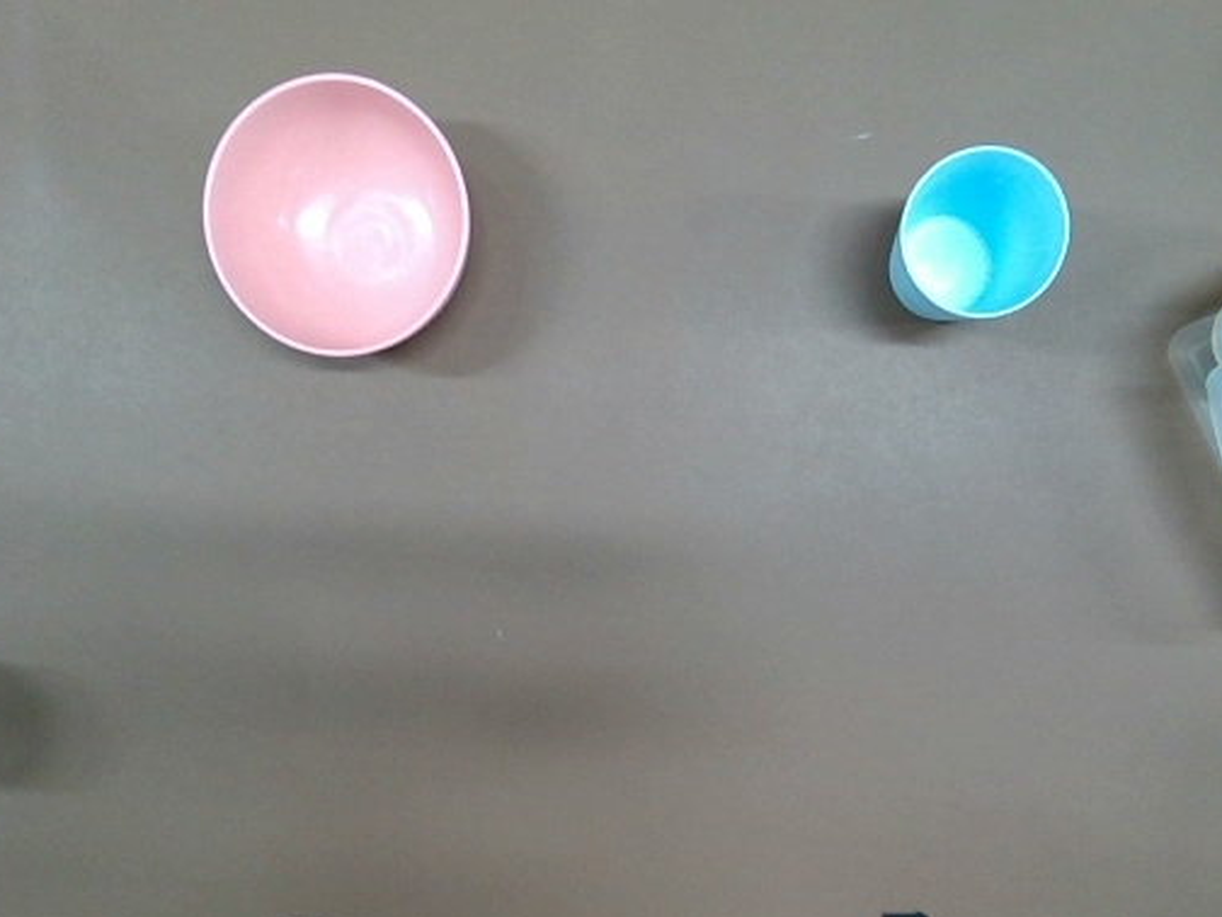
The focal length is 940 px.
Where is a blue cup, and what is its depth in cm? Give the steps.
Pixel: (980, 248)
Endpoints: (980, 146), (980, 319)
Apparent size = 319 - 146 = 173 px
Physical size ≈ 8.6 cm
Depth = focal length · physical size / apparent size = 940 · 8.6 / 173 = 46.7 cm
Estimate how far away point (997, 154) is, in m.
0.423
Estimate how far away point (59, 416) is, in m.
0.534
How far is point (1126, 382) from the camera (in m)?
0.505
